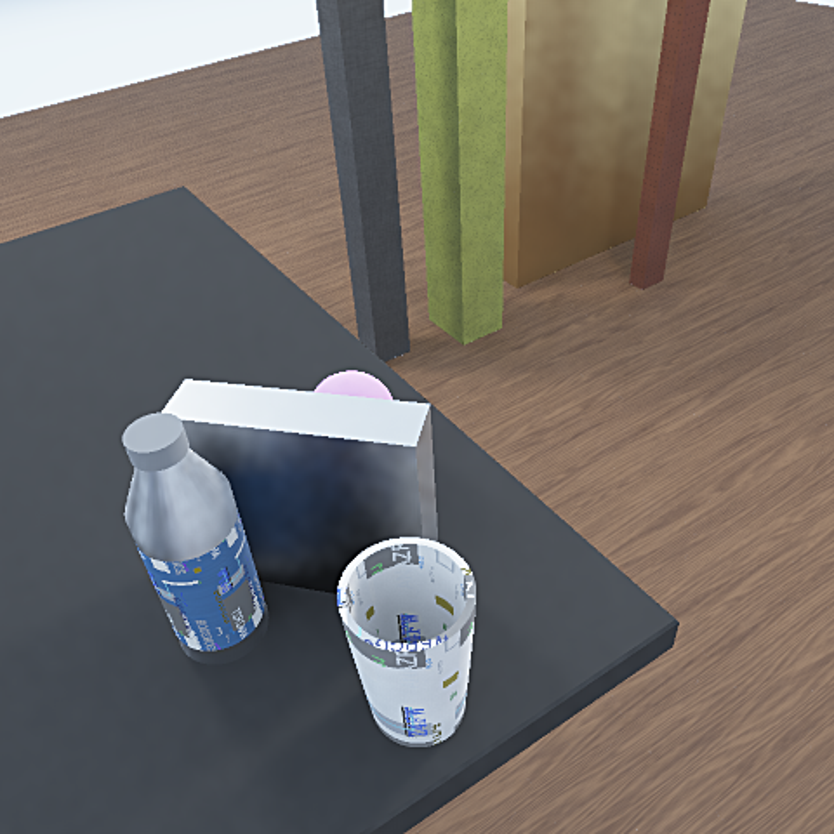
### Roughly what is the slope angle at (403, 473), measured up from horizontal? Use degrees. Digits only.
90

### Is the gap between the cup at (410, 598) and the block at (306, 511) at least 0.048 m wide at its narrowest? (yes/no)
No.

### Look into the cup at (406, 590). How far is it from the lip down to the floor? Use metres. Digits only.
0.100

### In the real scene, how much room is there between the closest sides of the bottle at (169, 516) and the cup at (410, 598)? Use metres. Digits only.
0.072

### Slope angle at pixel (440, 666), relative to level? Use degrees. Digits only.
86

